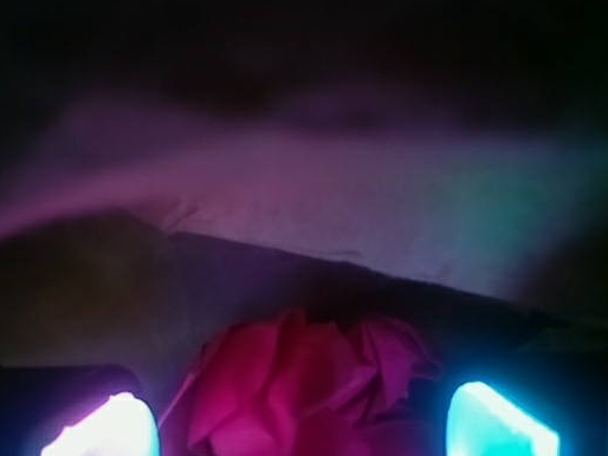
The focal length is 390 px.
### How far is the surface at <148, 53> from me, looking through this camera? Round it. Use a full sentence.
The surface at <148, 53> appears at a camera distance of 12 centimetres.

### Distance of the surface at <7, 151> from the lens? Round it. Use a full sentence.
The estimated depth of the surface at <7, 151> from the camera is 12 centimetres.

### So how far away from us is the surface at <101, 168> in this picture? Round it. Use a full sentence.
In camera coordinates, the surface at <101, 168> has a depth of 12 centimetres.

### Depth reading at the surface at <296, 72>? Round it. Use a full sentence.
In this image, the depth of the surface at <296, 72> is roughly 12 centimetres.

